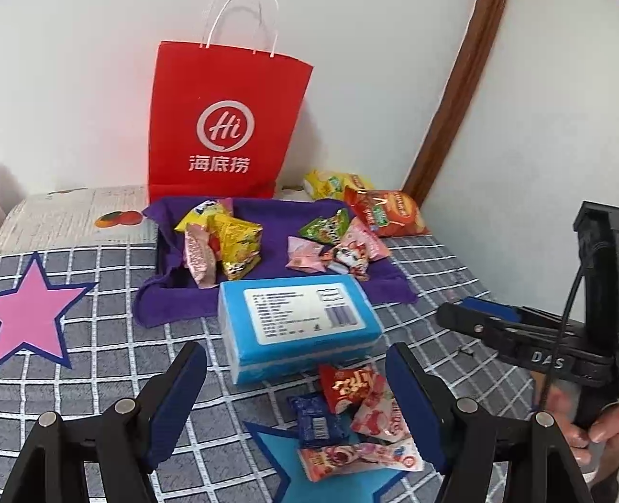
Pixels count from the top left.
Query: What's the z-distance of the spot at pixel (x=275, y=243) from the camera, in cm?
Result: approximately 45.0 cm
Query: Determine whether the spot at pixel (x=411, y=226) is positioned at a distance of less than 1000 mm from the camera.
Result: yes
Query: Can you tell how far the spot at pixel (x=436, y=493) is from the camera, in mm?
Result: approximately 200 mm
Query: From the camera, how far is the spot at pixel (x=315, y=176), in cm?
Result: approximately 61.5 cm
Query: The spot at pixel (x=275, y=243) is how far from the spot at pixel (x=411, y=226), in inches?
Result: approximately 12.2 in
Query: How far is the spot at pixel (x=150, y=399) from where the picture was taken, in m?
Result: approximately 0.070 m
